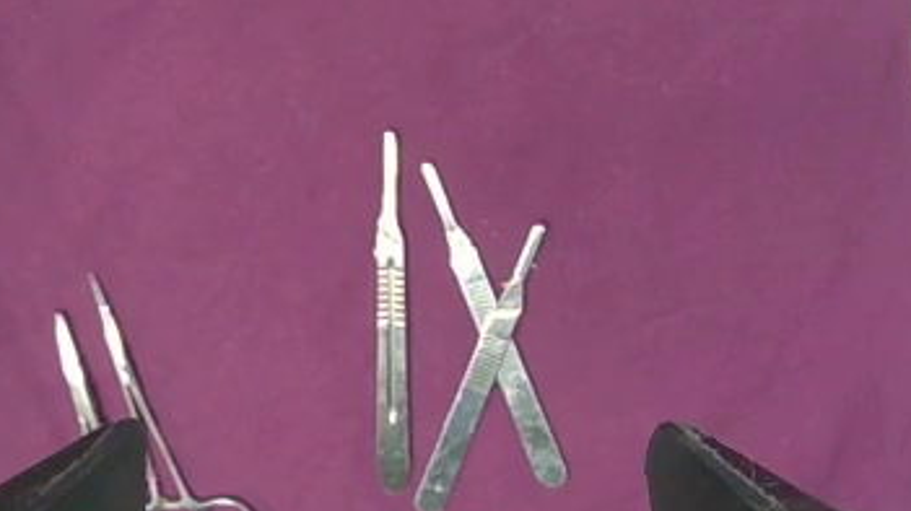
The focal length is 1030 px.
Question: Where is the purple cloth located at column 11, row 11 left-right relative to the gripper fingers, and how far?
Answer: 122 mm to the left

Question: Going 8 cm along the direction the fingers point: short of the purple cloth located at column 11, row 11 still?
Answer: yep

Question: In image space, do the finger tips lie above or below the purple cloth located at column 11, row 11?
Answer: below

